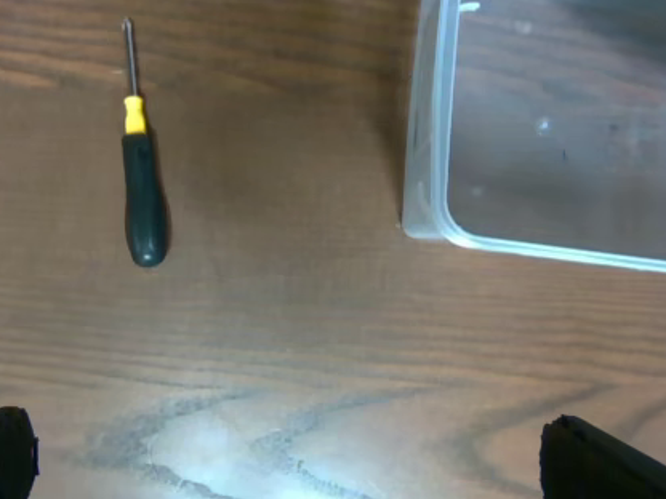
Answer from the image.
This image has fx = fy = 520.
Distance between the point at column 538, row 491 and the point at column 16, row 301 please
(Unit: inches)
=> roughly 13.3 in
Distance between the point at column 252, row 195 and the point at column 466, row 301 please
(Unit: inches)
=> roughly 5.8 in
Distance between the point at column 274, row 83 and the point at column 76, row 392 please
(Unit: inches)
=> roughly 8.7 in
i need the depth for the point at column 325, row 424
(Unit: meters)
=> Maybe 0.312 m.
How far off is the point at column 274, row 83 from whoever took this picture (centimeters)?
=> Somewhere near 32.0 cm.
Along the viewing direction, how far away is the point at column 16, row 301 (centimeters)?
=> 29.1 cm, roughly.
